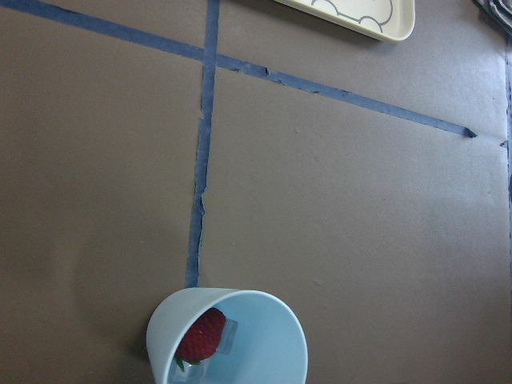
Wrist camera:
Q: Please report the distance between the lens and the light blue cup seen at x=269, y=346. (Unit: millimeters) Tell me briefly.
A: About 218 mm from the camera.
